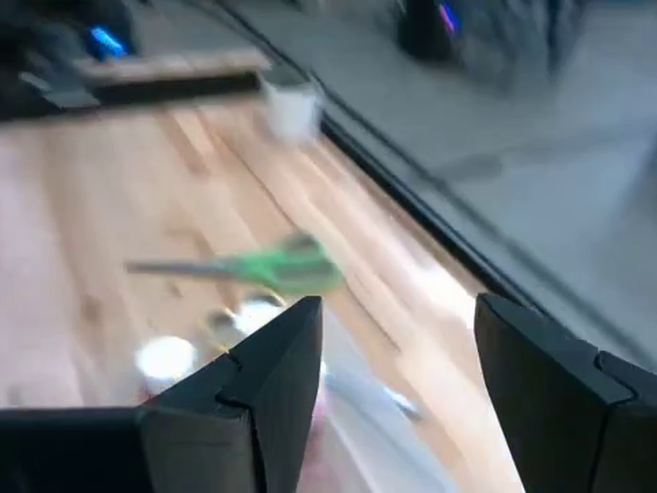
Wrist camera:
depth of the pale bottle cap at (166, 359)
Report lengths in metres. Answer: 0.25
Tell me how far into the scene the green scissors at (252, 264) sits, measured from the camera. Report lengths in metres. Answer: 0.45
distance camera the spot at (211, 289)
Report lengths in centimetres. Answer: 43
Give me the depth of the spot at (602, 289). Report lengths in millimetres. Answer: 1784
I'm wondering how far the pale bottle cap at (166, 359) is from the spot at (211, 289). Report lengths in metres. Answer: 0.18
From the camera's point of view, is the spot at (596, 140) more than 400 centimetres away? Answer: no
